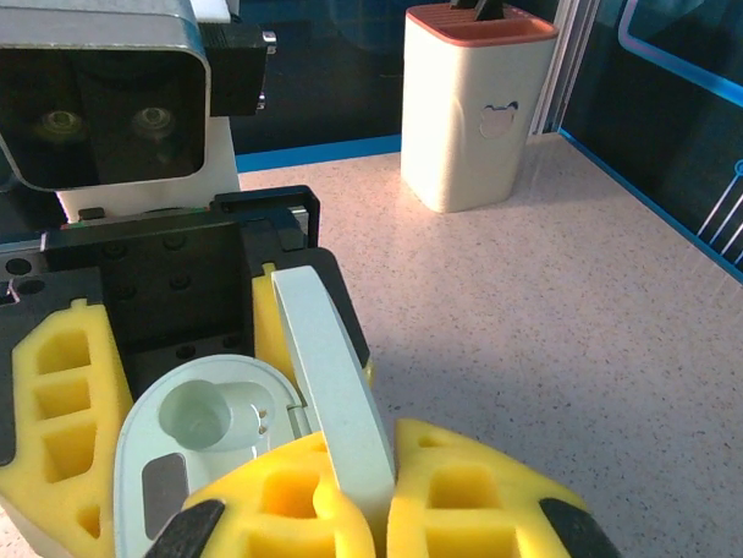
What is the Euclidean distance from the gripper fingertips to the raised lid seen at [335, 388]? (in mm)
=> 28
